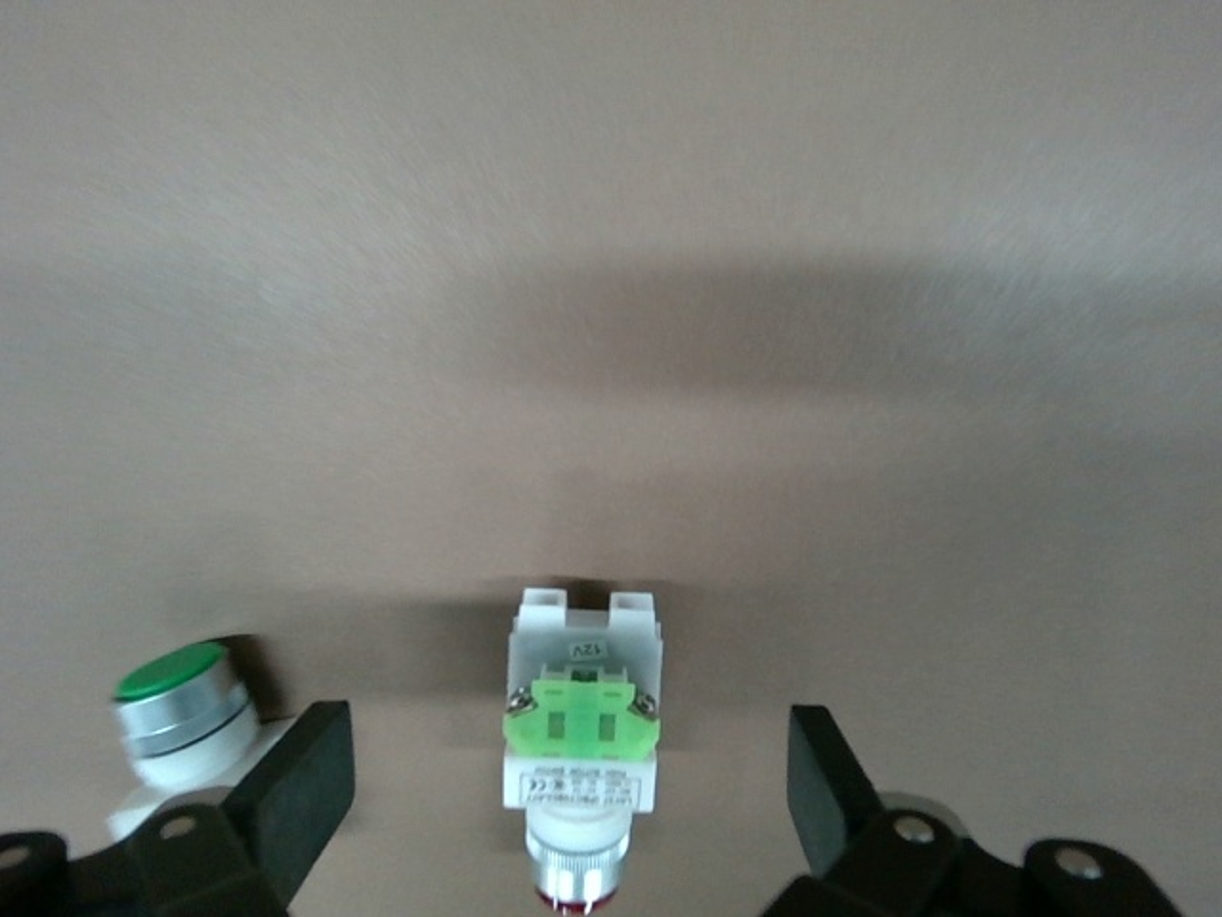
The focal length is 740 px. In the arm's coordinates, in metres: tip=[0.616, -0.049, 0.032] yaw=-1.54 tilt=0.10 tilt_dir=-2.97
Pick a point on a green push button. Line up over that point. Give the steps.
Green push button: at (172, 669)
Going straight down, the gripper lands at: (572, 725)
Gap right in the picture ≈ -0.100 m
Gap up in the picture ≈ 0.010 m
Picture right, in the arm's axes = (cos(yaw), sin(yaw)) = (cos(-1.54), sin(-1.54)) = (0.031, -1.000)
Picture up, in the arm's axes = (-sin(yaw), cos(yaw)) = (1.000, 0.031)
Move = gap right * picture right + gap up * picture up = -0.100 * (0.031, -1.000) + 0.010 * (1.000, 0.031) = (0.007, 0.100) m
Target = tip + move = (0.616, -0.049) + (0.007, 0.100) = (0.623, 0.051) m
Length of the move = sqrt(0.007^2 + 0.100^2) = 0.100 m
Lined up before moving (within 0.02 m)? 0.100 >= 0.02, so no
